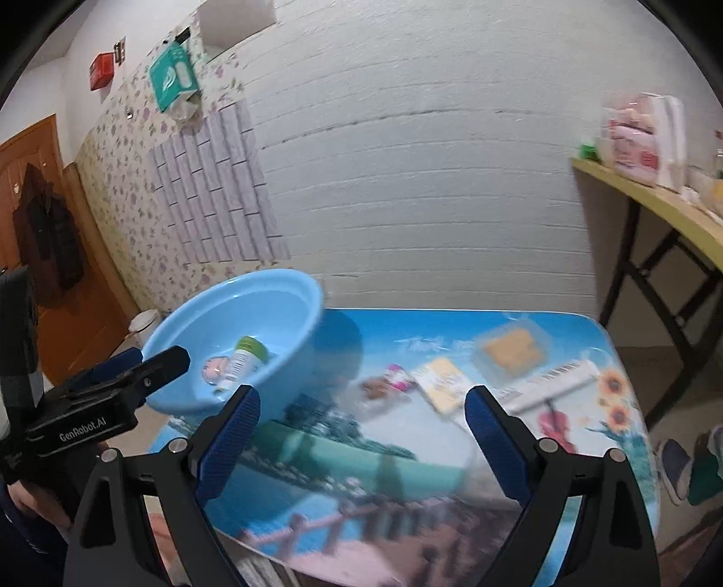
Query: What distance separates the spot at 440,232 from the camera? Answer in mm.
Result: 743
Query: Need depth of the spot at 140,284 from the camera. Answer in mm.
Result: 1423
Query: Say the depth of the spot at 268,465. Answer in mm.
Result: 233
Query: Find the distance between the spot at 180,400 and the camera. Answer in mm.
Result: 271
